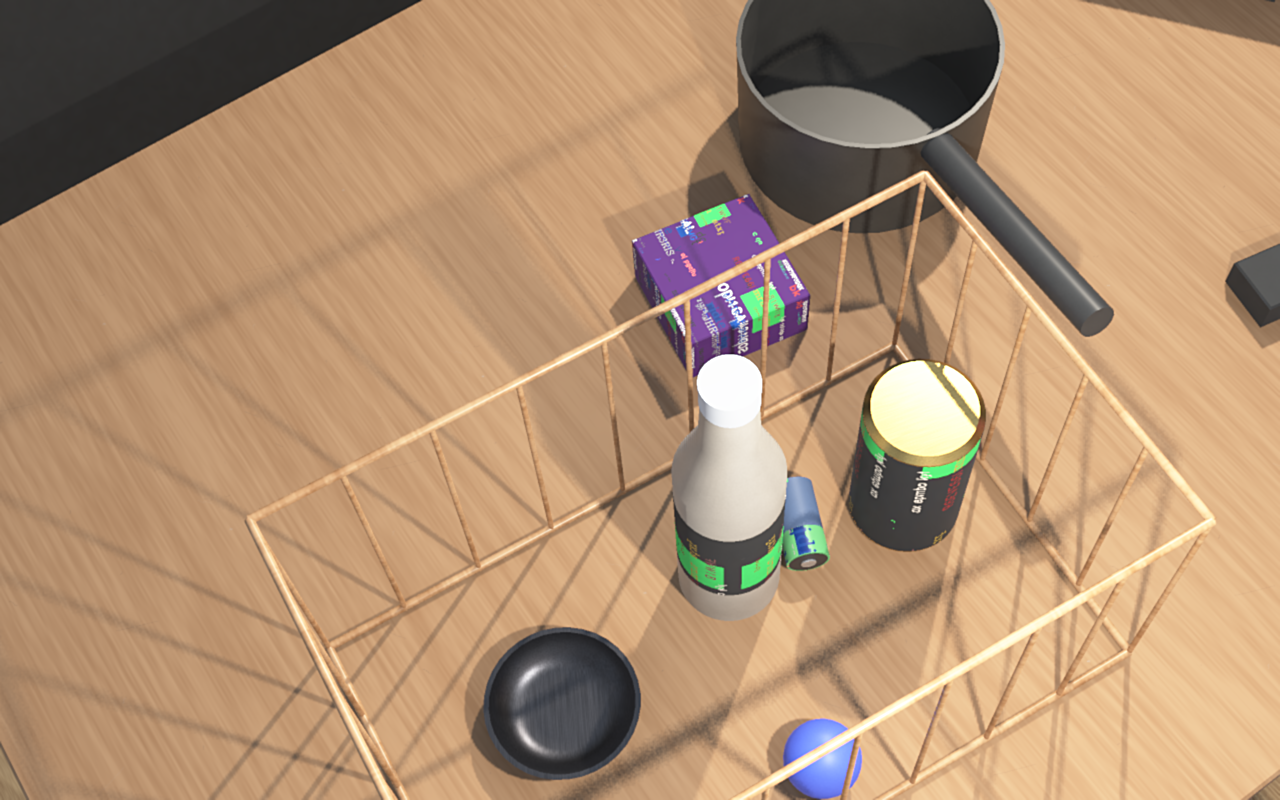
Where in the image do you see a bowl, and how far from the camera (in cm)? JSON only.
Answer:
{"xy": [562, 703], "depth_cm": 91.6}

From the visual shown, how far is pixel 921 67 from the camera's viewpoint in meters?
1.126

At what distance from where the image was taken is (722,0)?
116.9 centimetres

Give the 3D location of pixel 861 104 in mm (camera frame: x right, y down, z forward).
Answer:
(153, -205, 1112)

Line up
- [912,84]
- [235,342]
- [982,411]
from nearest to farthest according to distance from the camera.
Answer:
1. [982,411]
2. [235,342]
3. [912,84]

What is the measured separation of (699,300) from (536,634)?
231 millimetres

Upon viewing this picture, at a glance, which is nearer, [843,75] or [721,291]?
[721,291]

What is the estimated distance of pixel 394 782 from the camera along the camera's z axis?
886 mm

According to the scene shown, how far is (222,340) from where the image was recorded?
1049 millimetres

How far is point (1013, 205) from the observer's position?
3.090 feet

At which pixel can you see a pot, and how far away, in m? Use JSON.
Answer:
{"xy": [885, 99], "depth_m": 1.114}

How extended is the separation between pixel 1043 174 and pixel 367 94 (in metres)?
0.474

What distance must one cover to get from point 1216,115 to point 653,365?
42.9cm

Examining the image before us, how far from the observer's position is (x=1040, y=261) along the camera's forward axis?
0.912 metres

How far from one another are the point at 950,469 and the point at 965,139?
0.839 ft

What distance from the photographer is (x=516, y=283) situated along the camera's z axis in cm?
106.0

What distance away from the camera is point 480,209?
1.090 metres

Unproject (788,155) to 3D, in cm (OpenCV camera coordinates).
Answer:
(9.4, -15.5, 102.0)

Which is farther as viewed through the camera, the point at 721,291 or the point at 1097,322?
the point at 721,291
